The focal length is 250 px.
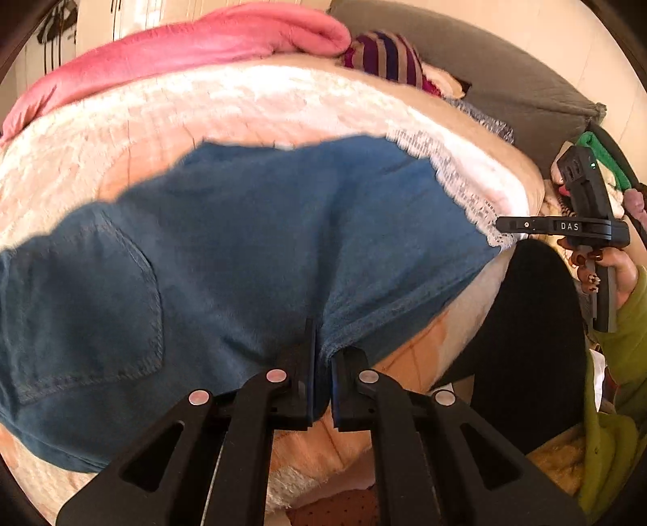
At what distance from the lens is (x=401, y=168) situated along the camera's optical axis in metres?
0.234

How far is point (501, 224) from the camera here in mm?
222

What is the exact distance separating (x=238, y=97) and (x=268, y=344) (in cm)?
41.2

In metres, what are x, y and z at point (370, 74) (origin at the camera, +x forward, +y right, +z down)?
(0.834, 0.217, -0.846)

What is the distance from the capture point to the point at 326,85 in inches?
18.50

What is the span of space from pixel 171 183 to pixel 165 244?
0.059 m

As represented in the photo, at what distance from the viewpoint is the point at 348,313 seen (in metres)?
0.134

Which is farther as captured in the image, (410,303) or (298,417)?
(410,303)

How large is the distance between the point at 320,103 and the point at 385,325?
40.5 cm

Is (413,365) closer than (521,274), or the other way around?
(413,365)

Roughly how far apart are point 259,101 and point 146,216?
0.323 meters

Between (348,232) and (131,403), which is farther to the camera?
(348,232)

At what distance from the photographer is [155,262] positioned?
0.382ft

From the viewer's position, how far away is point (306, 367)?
0.081 metres

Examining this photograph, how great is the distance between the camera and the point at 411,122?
41.6 centimetres

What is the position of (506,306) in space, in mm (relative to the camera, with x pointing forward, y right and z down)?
(199, 188, 40)

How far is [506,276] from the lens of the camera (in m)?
0.238
